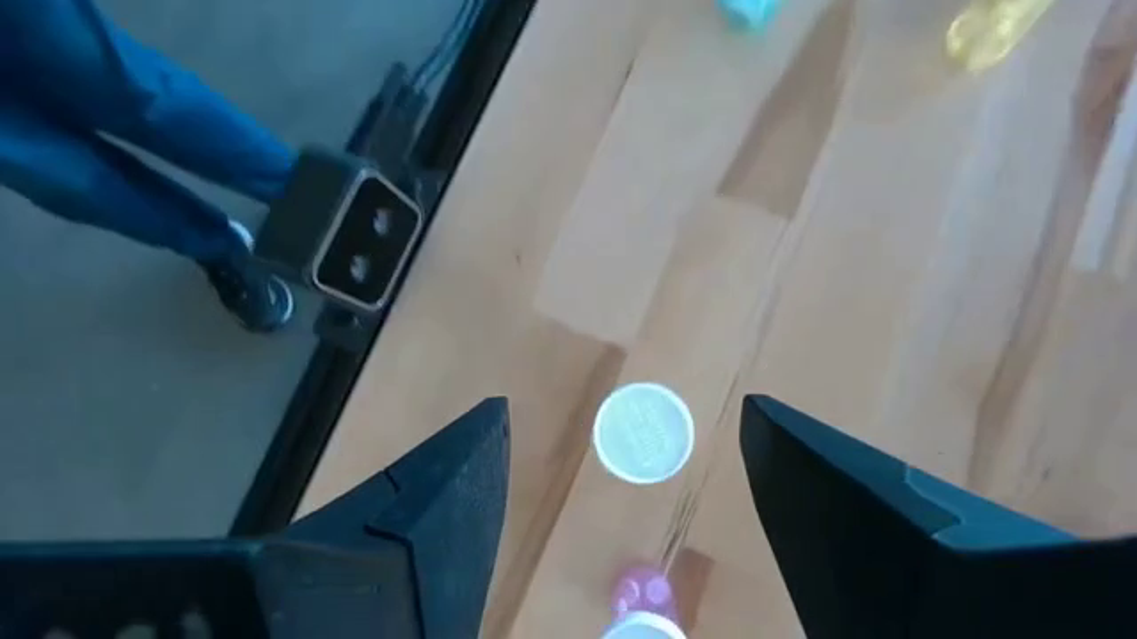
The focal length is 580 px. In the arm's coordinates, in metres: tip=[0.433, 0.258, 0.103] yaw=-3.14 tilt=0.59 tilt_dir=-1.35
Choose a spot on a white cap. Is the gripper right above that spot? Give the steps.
White cap: at (645, 425)
Going straight down, the gripper lands at: (645, 428)
Offset right in the picture ≈ 0.001 m
Offset up in the picture ≈ 0.000 m
Picture right, in the arm's axes = (cos(yaw), sin(yaw)) = (cos(-3.14), sin(-3.14)) = (-1.000, -0.002)
Picture up, in the arm's axes = (-sin(yaw), cos(yaw)) = (0.002, -1.000)
Move = offset right × picture right + offset up × picture up = 0.001 × (-1.000, -0.002) + 0.000 × (0.002, -1.000) = (-0.001, 0.000) m
New position = tip + move = (0.433, 0.258) + (-0.001, 0.000) = (0.432, 0.258) m
Length of the move = √((-0.001)² + 0.000²) = 0.001 m
Lined up (within 0.02 m)? 0.001 < 0.02, so yes
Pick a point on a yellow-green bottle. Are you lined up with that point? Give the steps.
Yellow-green bottle: at (977, 38)
Going straight down, the gripper lands at: (645, 428)
Offset right in the picture ≈ 0.129 m
Offset up in the picture ≈ 0.149 m
Picture right, in the arm's axes = (cos(yaw), sin(yaw)) = (cos(-3.14), sin(-3.14)) = (-1.000, -0.002)
Picture up, in the arm's axes = (-sin(yaw), cos(yaw)) = (0.002, -1.000)
Move = offset right × picture right + offset up × picture up = 0.129 × (-1.000, -0.002) + 0.149 × (0.002, -1.000) = (-0.129, -0.149) m
New position = tip + move = (0.433, 0.258) + (-0.129, -0.149) = (0.304, 0.109) m
Length of the move = √((-0.129)² + (-0.149)²) = 0.197 m
Lined up (within 0.02 m)? 0.197 ≥ 0.02, so no
